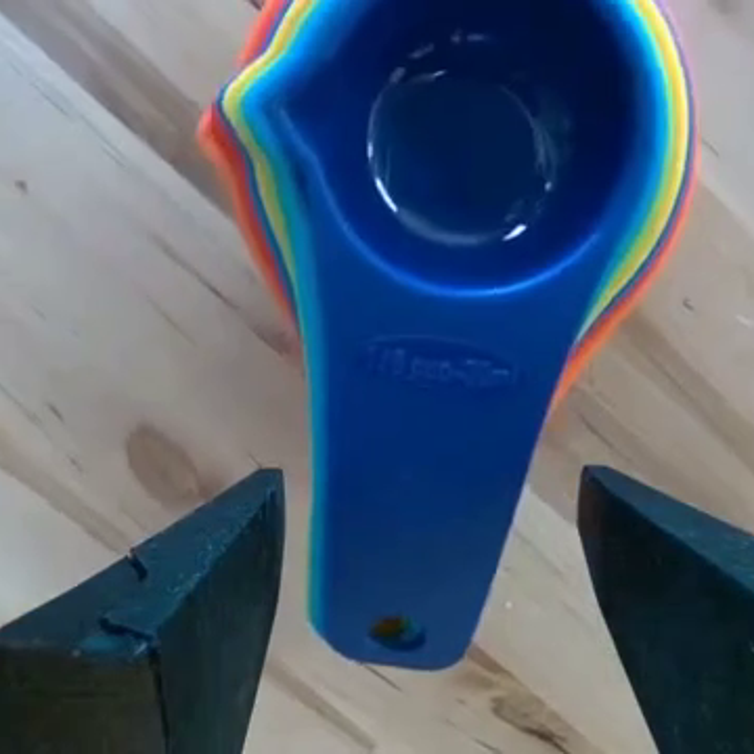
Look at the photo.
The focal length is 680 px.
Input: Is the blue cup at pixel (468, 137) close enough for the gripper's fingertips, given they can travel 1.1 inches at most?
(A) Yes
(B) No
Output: B
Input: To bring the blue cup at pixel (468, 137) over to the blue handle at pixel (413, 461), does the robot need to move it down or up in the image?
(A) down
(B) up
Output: A
